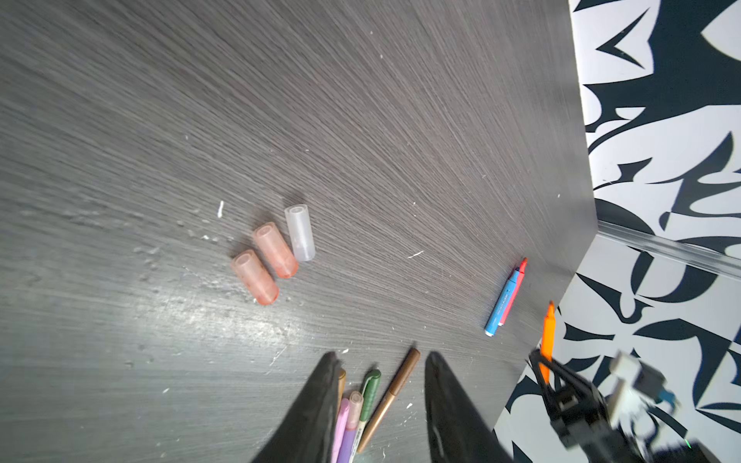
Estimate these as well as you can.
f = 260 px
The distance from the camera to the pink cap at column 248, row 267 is 6.4 in.
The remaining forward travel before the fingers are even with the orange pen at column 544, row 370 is 7.8 in.
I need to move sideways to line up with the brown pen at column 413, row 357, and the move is 1.8 in to the right.
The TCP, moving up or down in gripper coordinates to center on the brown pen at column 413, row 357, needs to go 7.9 in down.
